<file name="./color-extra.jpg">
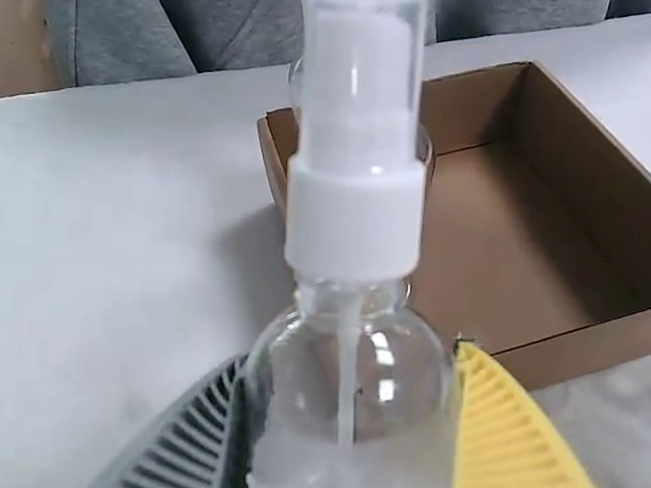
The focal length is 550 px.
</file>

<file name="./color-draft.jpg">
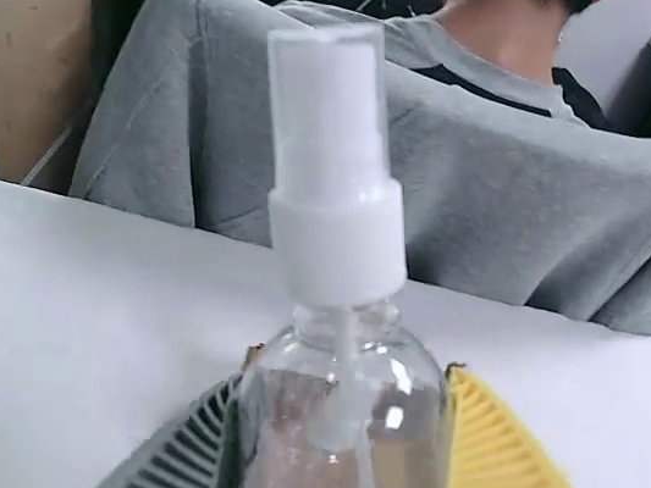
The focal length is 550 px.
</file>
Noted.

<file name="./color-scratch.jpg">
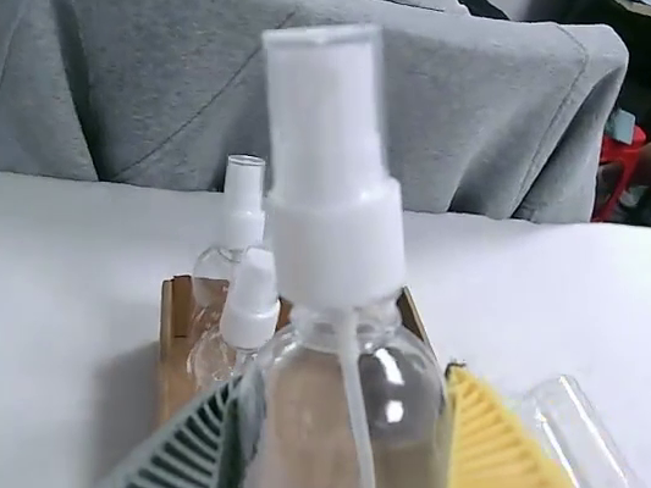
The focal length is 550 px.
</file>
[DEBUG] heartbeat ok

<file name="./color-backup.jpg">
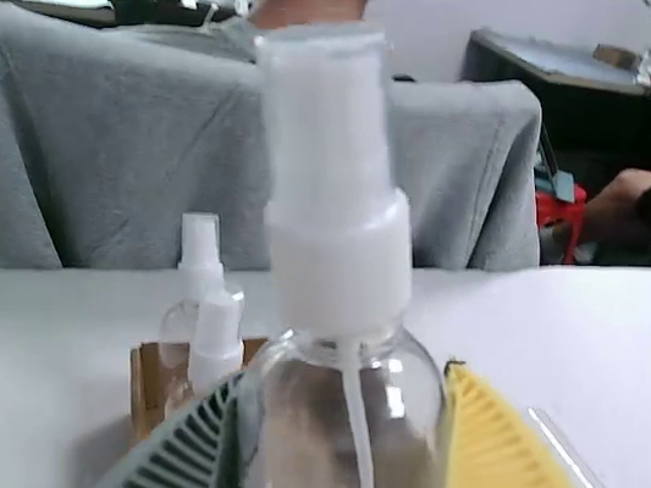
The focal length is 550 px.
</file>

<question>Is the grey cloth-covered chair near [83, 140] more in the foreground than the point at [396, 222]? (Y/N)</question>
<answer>N</answer>
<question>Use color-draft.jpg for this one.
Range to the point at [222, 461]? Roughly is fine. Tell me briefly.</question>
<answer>It's roughly 9 cm from the lens.</answer>
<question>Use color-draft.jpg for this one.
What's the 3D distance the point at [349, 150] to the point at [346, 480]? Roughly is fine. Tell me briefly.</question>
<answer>I'd say 5 cm.</answer>
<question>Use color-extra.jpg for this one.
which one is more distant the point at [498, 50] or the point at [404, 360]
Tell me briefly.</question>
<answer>Probably the point at [498, 50].</answer>
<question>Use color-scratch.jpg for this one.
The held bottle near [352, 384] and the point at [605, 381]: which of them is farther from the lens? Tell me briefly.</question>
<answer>The point at [605, 381] is farther.</answer>
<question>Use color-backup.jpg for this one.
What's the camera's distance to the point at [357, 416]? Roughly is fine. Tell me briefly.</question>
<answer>About 9 cm from the camera.</answer>
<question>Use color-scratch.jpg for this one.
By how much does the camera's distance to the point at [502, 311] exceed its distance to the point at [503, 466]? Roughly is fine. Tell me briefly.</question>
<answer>By about 32 cm.</answer>
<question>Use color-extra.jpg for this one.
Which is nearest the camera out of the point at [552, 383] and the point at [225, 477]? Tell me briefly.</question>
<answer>The point at [225, 477] is closer to the camera.</answer>
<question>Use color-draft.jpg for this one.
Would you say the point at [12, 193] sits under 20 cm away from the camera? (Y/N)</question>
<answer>N</answer>
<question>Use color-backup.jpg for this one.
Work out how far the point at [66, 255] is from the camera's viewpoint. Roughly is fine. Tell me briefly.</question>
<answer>The point at [66, 255] sits about 43 cm away.</answer>
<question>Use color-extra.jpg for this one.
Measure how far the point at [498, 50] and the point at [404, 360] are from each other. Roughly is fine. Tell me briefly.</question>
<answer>roughly 42 cm</answer>
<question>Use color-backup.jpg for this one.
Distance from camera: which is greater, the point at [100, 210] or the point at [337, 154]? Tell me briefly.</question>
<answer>Looks like the point at [100, 210].</answer>
